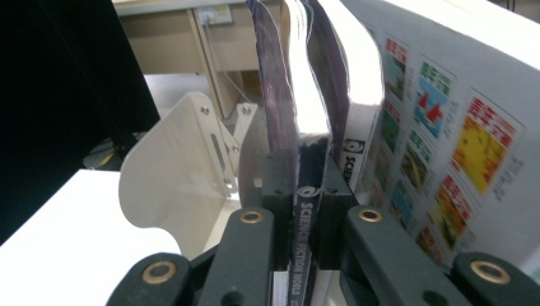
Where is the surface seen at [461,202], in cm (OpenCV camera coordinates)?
(7.5, 1.9, 10.8)

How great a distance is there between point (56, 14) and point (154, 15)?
0.436 m

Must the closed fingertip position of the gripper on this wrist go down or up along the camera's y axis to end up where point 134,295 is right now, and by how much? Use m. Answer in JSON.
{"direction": "down", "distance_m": 0.019}

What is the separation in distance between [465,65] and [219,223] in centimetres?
33.1

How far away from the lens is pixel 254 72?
6.087 feet

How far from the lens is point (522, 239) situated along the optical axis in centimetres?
8.0

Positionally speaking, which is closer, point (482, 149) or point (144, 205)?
point (482, 149)

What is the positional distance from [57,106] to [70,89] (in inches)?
4.04

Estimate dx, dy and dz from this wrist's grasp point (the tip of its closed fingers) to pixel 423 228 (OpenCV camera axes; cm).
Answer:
(7.0, 3.2, 2.9)

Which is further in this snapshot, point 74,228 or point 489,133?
point 74,228

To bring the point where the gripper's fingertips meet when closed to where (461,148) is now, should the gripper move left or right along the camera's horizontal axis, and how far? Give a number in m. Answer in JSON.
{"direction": "right", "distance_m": 0.064}

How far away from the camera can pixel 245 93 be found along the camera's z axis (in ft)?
6.362

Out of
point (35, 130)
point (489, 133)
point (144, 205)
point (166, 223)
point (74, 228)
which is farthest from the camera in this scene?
point (35, 130)

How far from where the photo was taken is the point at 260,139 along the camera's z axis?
0.288 metres

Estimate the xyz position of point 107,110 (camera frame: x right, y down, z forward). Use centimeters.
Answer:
(-81.5, -21.8, 138.4)

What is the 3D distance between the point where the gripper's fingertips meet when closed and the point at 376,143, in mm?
104

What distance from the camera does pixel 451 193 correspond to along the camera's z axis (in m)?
0.115

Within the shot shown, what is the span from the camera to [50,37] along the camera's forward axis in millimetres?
1138

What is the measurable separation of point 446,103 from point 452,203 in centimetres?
4.1

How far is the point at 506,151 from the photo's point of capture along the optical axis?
83mm

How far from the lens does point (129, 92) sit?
4.661ft

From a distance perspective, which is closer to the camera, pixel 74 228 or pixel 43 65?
pixel 74 228

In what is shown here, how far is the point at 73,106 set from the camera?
1.346m

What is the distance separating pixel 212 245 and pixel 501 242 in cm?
30.9

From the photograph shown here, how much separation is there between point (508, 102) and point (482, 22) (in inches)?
1.44

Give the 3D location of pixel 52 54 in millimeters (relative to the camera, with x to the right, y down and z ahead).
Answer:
(-963, -442, 1219)

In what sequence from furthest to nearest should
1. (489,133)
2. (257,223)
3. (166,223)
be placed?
1. (166,223)
2. (489,133)
3. (257,223)
